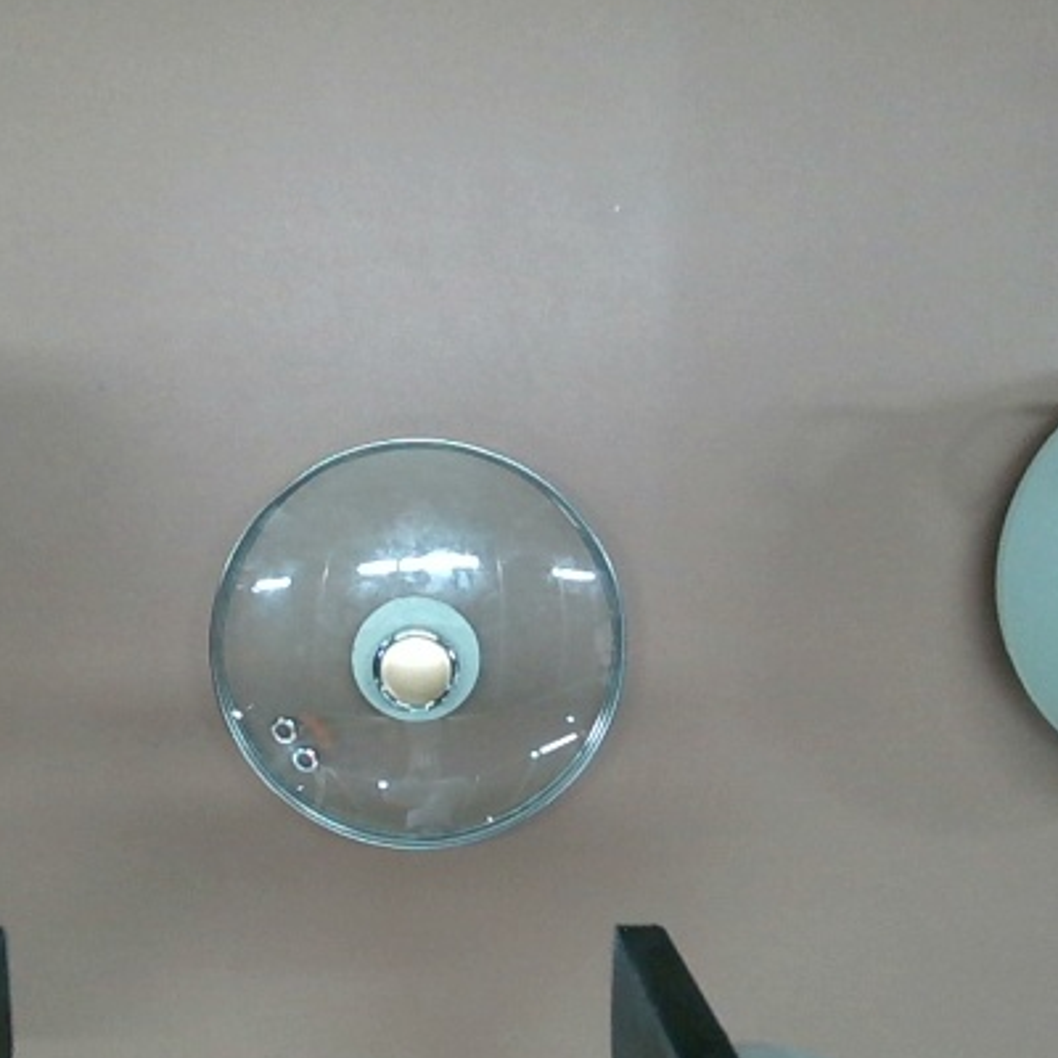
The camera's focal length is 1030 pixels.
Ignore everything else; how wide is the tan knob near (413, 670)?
The tan knob near (413, 670): about 4.0 centimetres.
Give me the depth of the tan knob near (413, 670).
53.8 centimetres, roughly.
